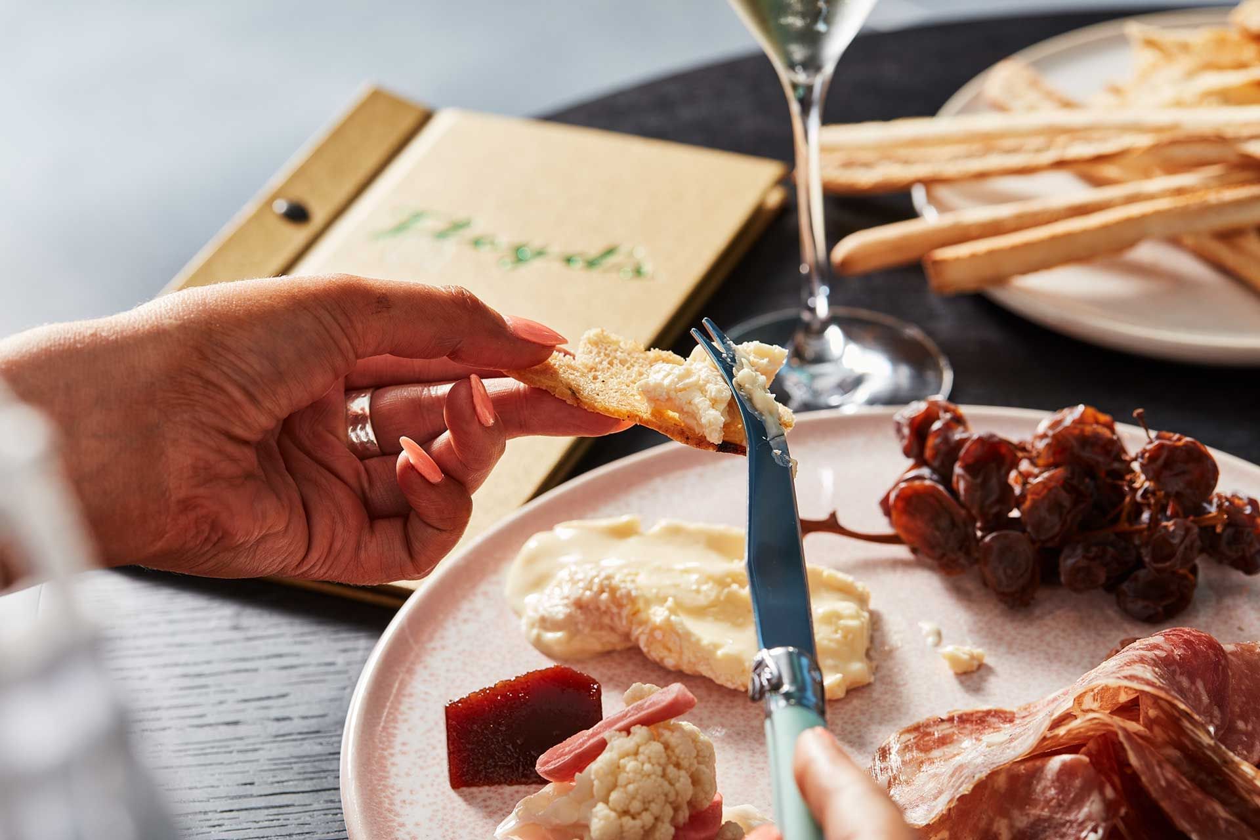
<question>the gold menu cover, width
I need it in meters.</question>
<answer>Roughly 0.138 meters.</answer>
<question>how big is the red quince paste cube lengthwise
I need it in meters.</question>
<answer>Roughly 0.041 meters.</answer>
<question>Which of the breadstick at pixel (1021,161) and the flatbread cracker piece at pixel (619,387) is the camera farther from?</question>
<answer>The breadstick.</answer>
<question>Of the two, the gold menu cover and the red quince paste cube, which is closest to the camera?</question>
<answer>The red quince paste cube.</answer>
